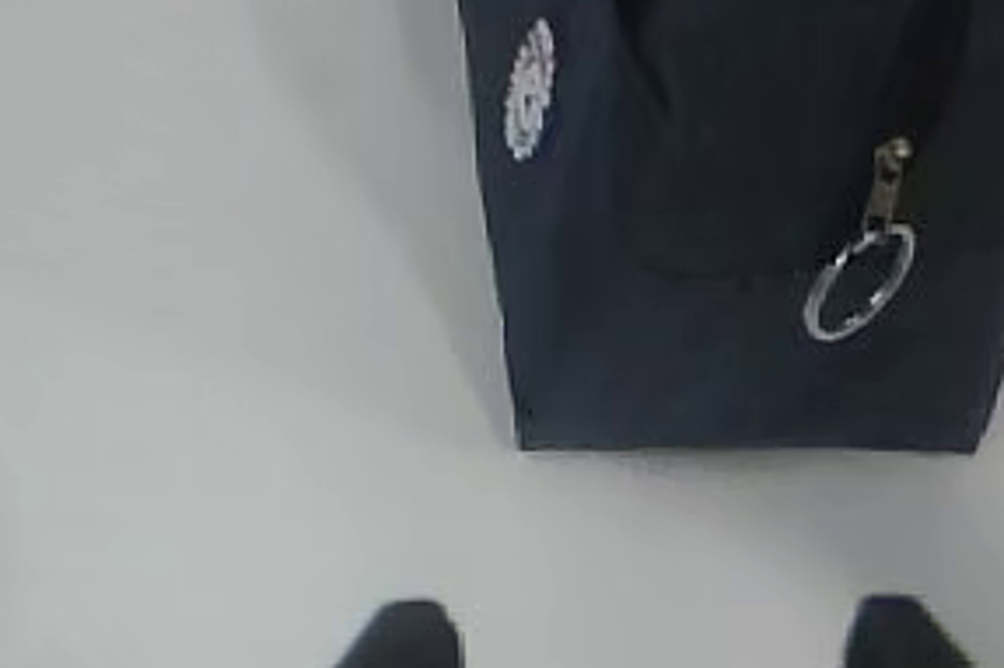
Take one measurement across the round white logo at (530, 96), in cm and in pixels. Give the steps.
True size ≈ 3.4 cm
Edges: (518, 159), (545, 22)
Size in the image = sqrt((545 - 518)^2 + (159 - 22)^2) = 140 px
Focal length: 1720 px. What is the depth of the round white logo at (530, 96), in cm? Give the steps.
Depth = focal length * true size / size in the image = 1720 * 3.4 / 140 = 41.8 cm
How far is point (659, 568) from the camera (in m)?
0.41
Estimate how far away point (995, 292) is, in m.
0.39
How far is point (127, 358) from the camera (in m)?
0.42
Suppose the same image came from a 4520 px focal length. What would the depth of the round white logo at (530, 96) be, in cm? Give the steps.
Depth = focal length * true size / size in the image = 4520 * 3.4 / 140 = 109.8 cm
